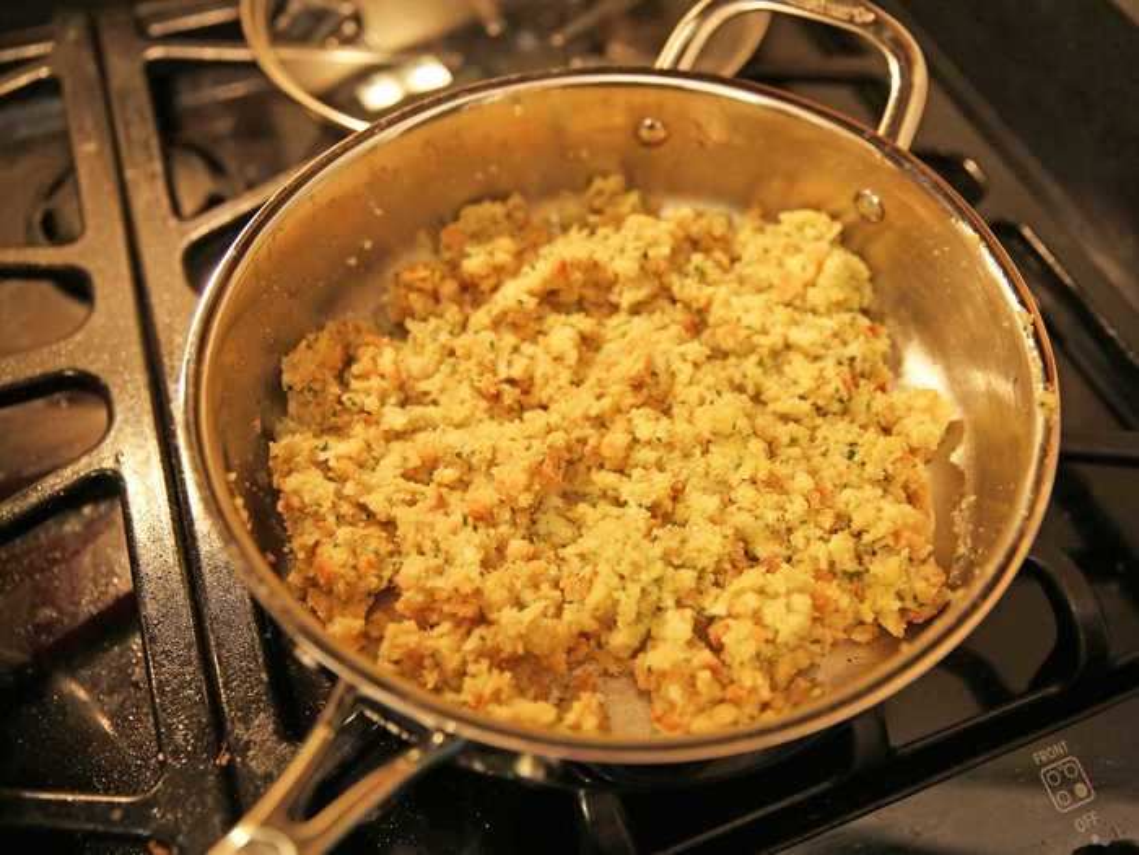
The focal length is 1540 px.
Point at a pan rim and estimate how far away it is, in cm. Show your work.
Pixel: (557, 740)
Opposite edges: (186, 427), (1051, 486)
Apparent size = sqrt((1051 - 186)^2 + (486 - 427)^2) = 867 px
Physical size ≈ 25.8 cm
Depth = focal length * physical size / apparent size = 1540 * 25.8 / 867 = 45.8 cm
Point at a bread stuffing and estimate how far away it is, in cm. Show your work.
Pixel: (612, 464)
Opposite edges: (275, 469), (934, 450)
Apparent size = sqrt((934 - 275)^2 + (469 - 450)^2) = 659 px
Physical size ≈ 22.9 cm
Depth = focal length * physical size / apparent size = 1540 * 22.9 / 659 = 53.5 cm
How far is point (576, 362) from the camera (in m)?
0.56
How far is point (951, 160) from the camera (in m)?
0.62
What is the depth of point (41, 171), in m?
0.63
